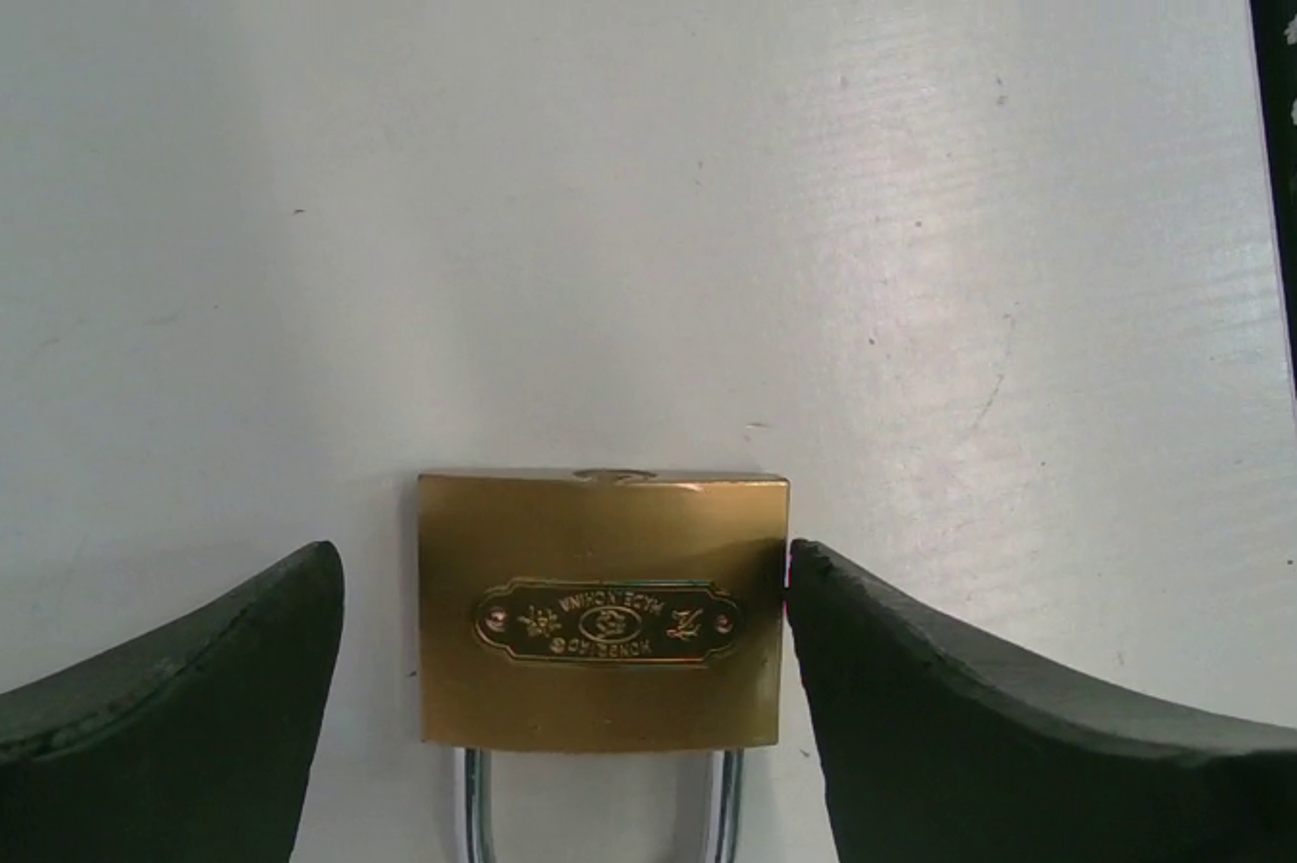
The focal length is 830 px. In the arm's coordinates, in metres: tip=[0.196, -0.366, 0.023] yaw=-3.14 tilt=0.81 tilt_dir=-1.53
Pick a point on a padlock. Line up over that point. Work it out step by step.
Padlock: at (600, 569)
Spot straight below the gripper: (563, 563)
Offset right in the image ≈ 0.007 m
Offset up in the image ≈ -0.001 m
Image right, in the arm's axes = (cos(yaw), sin(yaw)) = (cos(-3.14), sin(-3.14)) = (-1.000, -0.002)
Image up, in the arm's axes = (-sin(yaw), cos(yaw)) = (0.002, -1.000)
Move = offset right * image right + offset up * image up = 0.007 * (-1.000, -0.002) + (-0.001) * (0.002, -1.000) = (-0.007, 0.001) m
Goal = tip + move = (0.196, -0.366) + (-0.007, 0.001) = (0.189, -0.365) m
Distance to move = sqrt((-0.007)^2 + 0.001^2) = 0.007 m
Lined up before the move (within 0.02 m)? 0.007 < 0.02, so yes
